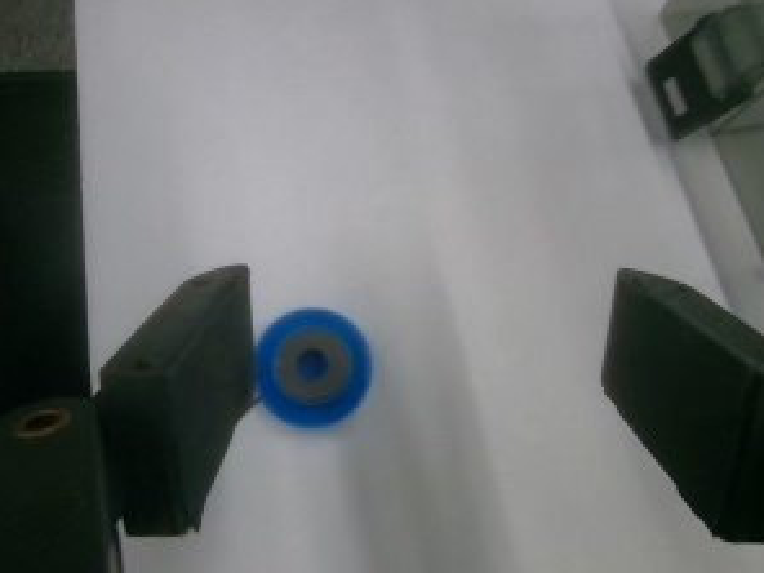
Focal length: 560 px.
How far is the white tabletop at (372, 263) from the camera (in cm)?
15.8
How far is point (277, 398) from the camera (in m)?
0.14
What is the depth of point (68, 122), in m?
0.30
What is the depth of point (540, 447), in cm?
14.2
